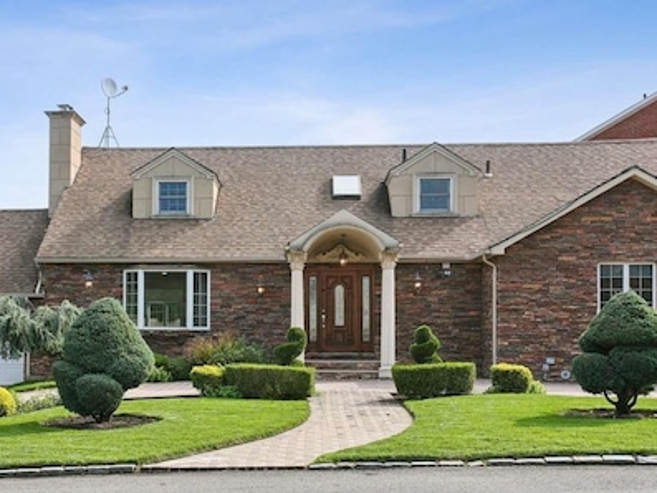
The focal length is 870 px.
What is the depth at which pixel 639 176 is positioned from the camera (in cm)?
2125

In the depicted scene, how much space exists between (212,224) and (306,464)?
47.7ft

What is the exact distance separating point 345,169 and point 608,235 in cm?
843

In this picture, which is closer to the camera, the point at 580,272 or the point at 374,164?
the point at 580,272

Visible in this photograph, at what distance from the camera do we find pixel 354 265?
927 inches

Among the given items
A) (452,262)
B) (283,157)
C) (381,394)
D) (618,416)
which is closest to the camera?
(618,416)

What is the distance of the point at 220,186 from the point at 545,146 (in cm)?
1022

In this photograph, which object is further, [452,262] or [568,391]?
[452,262]

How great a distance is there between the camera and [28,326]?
19.1 m

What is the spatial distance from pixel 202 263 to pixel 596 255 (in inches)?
396

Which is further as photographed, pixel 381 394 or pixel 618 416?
pixel 381 394

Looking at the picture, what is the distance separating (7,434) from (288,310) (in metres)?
11.0

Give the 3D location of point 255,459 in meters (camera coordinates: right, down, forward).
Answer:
(-0.92, 2.68, 10.83)

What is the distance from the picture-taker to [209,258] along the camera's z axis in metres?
22.9

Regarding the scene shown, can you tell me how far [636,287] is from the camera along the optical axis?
2146 centimetres

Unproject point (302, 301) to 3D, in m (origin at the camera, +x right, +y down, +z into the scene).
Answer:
(-0.67, 1.40, 21.87)

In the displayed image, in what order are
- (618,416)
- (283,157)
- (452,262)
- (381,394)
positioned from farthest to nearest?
(283,157) → (452,262) → (381,394) → (618,416)

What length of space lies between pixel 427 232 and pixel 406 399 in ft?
24.5

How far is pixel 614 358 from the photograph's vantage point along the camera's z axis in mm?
13726

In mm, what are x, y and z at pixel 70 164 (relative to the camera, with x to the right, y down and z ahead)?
(-7691, -2439, 25783)

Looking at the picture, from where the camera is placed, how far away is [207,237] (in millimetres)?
23734

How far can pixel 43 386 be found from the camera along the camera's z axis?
20236 mm

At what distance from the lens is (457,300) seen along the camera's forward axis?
2284cm
